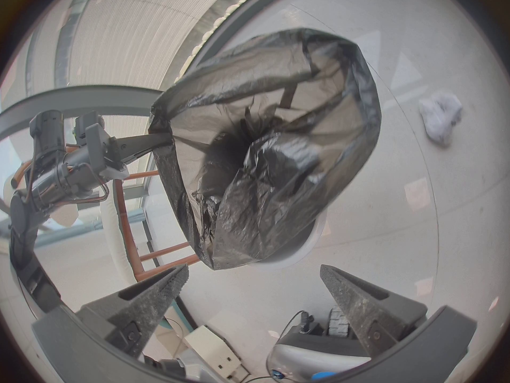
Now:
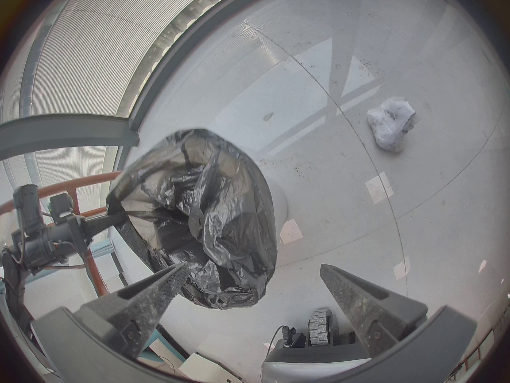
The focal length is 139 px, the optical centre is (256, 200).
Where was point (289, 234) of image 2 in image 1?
[329, 214]
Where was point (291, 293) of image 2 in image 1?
[318, 278]
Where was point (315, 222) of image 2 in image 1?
[358, 205]
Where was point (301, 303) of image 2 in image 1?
[325, 291]
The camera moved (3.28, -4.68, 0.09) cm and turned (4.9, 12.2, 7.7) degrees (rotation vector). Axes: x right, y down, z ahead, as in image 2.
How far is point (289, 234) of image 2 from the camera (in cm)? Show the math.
In image 1: (329, 214)
Lens distortion: too large to triangulate
Estimated depth ≈ 37.6 cm
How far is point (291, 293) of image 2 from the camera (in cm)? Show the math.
In image 1: (318, 278)
Lens distortion: too large to triangulate
Estimated depth ≈ 40.1 cm
